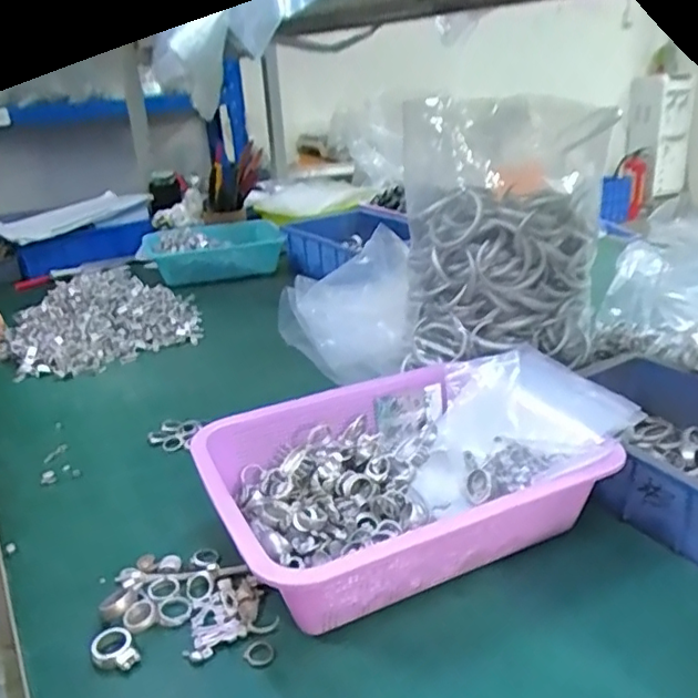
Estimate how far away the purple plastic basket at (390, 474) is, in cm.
53.8
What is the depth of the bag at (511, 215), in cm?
68.0
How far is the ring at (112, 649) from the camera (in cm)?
42.6
